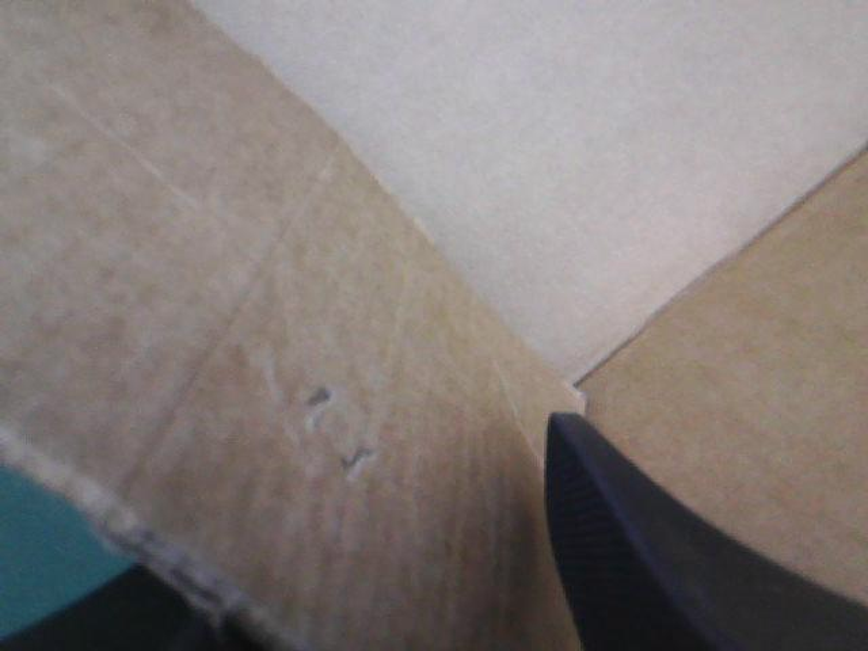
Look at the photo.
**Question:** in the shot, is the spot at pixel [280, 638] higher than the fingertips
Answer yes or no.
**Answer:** No

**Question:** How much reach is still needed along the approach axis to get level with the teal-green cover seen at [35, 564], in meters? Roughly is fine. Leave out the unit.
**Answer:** 0.05

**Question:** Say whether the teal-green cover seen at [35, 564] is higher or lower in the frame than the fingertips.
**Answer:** Lower

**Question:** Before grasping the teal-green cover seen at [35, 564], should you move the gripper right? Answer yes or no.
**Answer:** No

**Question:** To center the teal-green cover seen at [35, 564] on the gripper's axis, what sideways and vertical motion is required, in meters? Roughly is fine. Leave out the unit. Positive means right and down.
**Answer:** (-0.11, 0.07)

